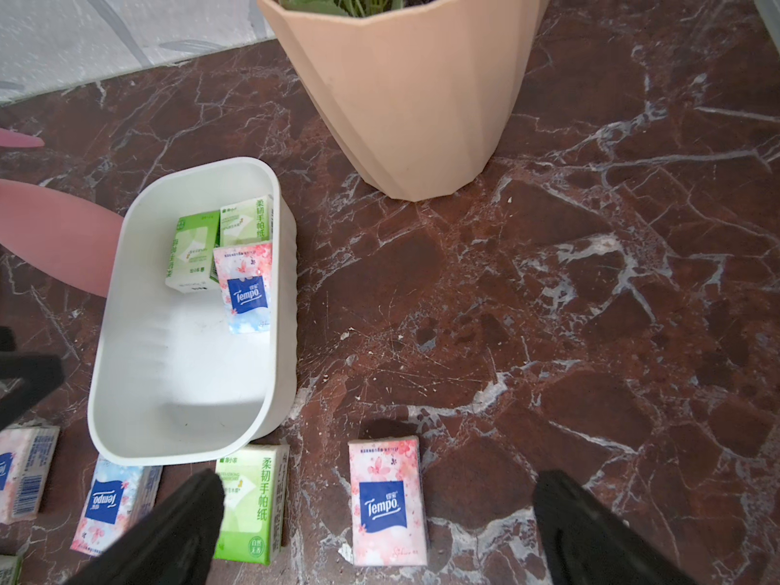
Prompt: For the fingers to point straight at the pink packet at 389,500, how much horizontal and vertical travel is needed? Roughly is fine.
Response: I'd say 0 inches to the right and 5 inches down.

Prompt: How far to go forward till I'm level with the pink packet at 389,500? Roughly is fine.
Response: That'd be 3 inches.

